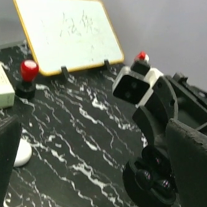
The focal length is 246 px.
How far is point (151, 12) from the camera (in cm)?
72.1
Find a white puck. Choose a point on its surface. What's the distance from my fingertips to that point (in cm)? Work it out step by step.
Where the fingertips would meet: at (91, 124), depth ~ 14.9 cm
White puck: at (22, 153), depth ~ 38.6 cm
Forward = object depth - fingertip depth = 38.6 - 14.9 = 23.7 cm
Right of the fingertips ~ -11.2 cm
Down from the fingertips ~ 7.6 cm
Straight-line distance = sqrt(forward**2 + right**2 + down**2) = sqrt(23.7**2 + (-11.2)**2 + 7.6**2) = 27.3 cm
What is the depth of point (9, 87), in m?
0.47
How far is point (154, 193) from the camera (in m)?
0.20
